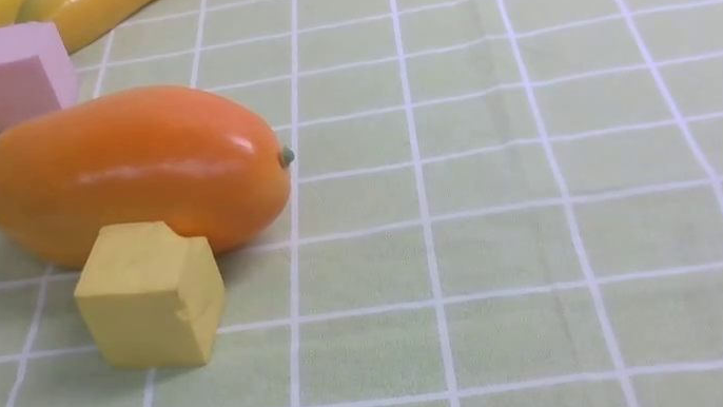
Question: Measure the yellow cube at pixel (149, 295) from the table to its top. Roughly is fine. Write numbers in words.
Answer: Four centimetres.

